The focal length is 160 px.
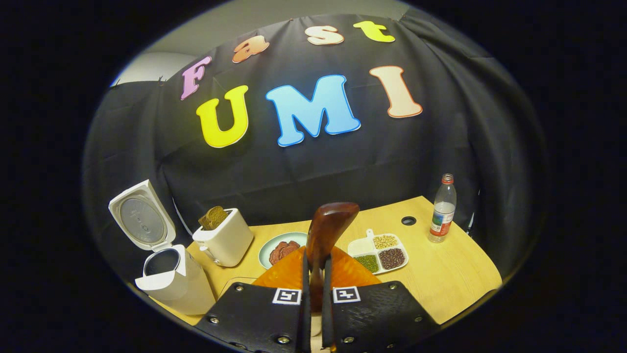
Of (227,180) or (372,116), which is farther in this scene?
(227,180)

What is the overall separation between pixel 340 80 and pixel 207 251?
912mm

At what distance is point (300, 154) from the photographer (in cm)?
66.7

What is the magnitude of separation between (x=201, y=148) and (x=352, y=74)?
834 mm

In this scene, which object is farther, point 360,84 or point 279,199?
point 279,199

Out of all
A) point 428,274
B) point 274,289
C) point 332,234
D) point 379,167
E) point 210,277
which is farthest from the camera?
point 379,167

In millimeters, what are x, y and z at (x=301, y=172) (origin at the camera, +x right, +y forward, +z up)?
(-55, 691, 33)

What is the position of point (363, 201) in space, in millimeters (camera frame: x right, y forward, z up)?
(231, 714, -119)

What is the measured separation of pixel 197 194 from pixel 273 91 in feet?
2.439

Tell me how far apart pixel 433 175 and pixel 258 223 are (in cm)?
95.5

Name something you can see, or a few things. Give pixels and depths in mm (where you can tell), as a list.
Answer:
- cooker (171, 284)
- water bottle (442, 208)
- dark wooden spoon (330, 220): 90 mm
- white toaster (223, 240): 429 mm
- wooden table (455, 279)

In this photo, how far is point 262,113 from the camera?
61.9 cm

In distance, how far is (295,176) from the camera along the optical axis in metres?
0.697

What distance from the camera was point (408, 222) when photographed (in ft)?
1.603

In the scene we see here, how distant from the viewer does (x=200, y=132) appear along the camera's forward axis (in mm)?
621

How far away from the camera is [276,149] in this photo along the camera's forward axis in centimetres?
66.5

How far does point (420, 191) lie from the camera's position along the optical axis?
26.76 inches

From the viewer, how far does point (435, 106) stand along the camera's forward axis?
49.9cm
